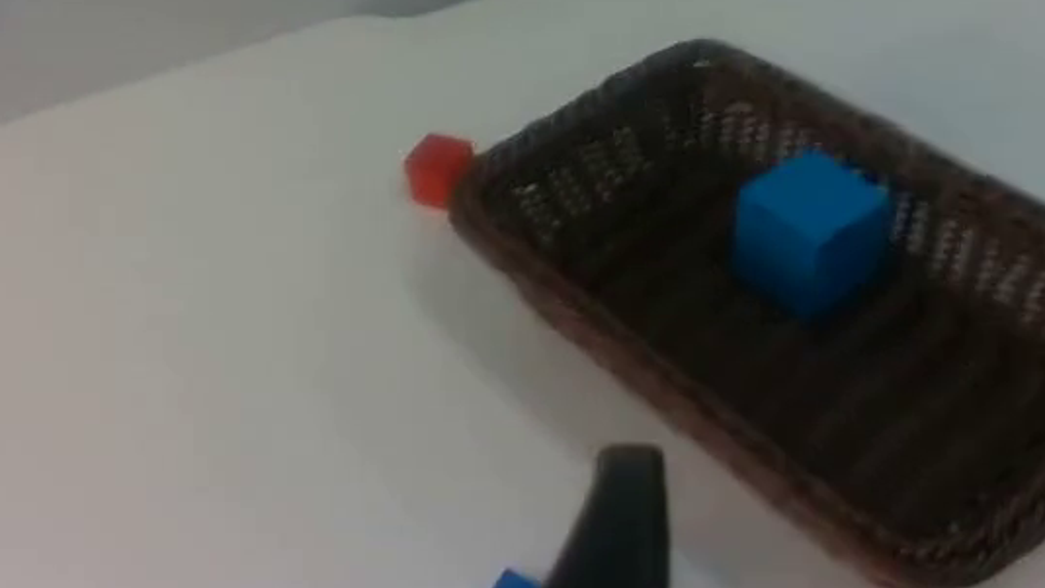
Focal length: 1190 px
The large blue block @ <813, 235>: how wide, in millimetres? 76
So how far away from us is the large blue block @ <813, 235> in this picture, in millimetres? 519
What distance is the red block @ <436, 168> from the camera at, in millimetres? 628
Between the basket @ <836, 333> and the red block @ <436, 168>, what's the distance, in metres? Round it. 0.22
